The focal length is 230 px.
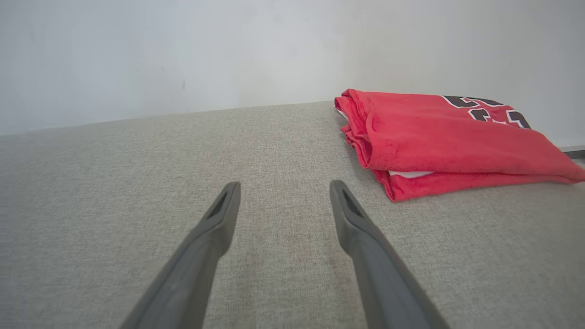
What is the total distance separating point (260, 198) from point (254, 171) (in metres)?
0.036

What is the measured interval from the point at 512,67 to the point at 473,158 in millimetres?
608

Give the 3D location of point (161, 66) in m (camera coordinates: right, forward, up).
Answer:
(-0.279, 0.466, 0.247)

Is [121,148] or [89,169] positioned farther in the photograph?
[121,148]

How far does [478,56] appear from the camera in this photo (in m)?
0.511

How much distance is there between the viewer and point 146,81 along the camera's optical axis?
18.89 inches

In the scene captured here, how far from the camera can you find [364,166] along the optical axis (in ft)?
0.574

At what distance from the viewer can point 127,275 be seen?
133mm

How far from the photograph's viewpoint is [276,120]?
0.976 ft

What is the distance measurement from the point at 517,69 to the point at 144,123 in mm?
839

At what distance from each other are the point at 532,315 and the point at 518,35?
688 millimetres

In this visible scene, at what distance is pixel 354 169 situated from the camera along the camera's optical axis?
0.203m

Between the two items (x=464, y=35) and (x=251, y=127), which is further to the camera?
(x=464, y=35)

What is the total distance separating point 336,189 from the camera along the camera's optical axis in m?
0.100

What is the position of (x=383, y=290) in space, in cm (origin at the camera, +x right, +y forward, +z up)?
(2.7, 6.4, -3.2)

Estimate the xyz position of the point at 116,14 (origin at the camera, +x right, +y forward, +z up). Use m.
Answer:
(-0.336, 0.405, 0.320)

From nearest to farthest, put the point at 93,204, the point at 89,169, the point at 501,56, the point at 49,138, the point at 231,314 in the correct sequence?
1. the point at 231,314
2. the point at 93,204
3. the point at 89,169
4. the point at 49,138
5. the point at 501,56

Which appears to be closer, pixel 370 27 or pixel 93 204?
pixel 93 204

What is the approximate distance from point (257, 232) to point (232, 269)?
0.029 m

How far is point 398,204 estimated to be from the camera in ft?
0.562

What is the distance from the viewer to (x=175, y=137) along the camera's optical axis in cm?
26.7

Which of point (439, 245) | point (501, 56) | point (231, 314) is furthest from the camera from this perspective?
point (501, 56)

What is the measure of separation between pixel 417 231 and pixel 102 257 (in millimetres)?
212
